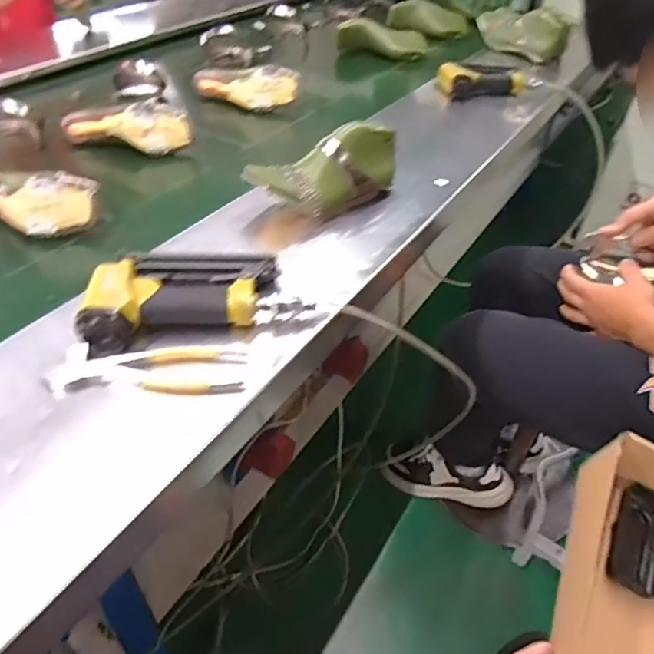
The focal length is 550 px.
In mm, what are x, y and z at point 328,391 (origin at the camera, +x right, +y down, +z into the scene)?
(2, 118, 1013)

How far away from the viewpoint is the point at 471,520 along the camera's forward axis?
3.949 ft

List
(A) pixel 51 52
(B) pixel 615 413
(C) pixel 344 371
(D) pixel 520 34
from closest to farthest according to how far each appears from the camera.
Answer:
(B) pixel 615 413 → (C) pixel 344 371 → (D) pixel 520 34 → (A) pixel 51 52

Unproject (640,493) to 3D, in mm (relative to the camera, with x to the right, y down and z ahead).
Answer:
(323, 172, 569)

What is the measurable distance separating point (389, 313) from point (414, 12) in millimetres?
1087

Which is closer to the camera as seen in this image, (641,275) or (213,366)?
(213,366)

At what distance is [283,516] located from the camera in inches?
42.28

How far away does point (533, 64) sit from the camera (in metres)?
1.347

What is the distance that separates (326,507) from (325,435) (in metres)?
0.153

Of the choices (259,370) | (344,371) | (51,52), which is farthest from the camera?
(51,52)

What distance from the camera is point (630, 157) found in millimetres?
1585

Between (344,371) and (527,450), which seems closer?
(344,371)

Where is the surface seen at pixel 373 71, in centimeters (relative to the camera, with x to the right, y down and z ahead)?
(12.3, -68.0, 146.7)

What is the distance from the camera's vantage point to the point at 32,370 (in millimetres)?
522

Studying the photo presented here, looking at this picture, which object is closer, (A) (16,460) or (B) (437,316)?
(A) (16,460)

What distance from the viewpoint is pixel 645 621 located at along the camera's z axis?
0.504 m

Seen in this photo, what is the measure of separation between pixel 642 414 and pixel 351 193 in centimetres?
49.3

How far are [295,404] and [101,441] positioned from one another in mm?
520

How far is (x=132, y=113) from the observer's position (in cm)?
89.9

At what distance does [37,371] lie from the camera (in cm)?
52.1

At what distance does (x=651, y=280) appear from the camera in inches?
33.29

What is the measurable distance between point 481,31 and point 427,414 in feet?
3.233

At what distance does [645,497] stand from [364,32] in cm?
127.2
